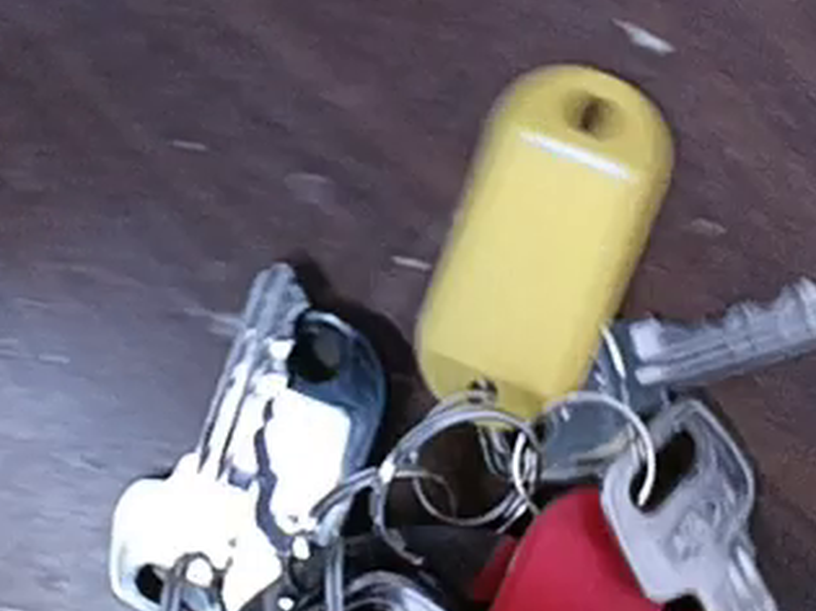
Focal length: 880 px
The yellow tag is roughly 2.2 cm across.
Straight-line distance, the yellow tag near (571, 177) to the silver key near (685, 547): 4.7 cm.
